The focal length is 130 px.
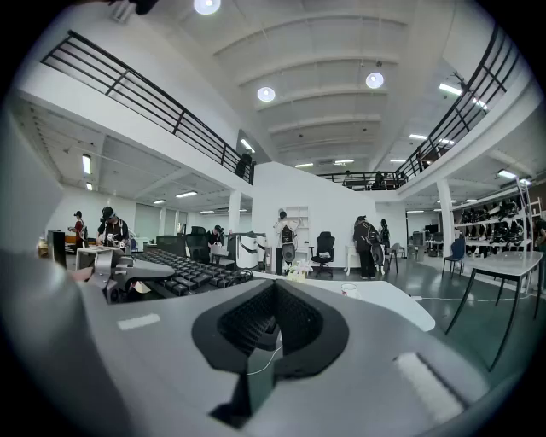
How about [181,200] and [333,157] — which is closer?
[181,200]

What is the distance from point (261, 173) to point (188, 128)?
252.6 cm

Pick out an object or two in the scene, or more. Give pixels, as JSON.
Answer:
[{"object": "keyboard", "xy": [183, 273]}]

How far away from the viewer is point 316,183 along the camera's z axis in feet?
11.677

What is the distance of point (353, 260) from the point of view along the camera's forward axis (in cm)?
296.8

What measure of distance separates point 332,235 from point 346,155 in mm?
5247

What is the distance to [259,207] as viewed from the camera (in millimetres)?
4007

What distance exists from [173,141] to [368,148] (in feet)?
24.723

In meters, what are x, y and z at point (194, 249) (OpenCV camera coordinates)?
(-1.314, 0.540, 1.869)

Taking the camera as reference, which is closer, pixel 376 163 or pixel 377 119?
pixel 377 119

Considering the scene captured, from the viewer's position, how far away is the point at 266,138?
5.202 meters

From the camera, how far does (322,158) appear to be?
258.88 inches

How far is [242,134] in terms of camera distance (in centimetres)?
466.9

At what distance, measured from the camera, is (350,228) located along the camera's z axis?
3.107 meters

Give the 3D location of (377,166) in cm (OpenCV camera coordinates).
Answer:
(514.4, -251.1, 524.7)

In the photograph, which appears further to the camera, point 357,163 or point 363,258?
point 357,163

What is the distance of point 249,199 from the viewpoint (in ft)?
14.606

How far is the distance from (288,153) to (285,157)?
1.297ft
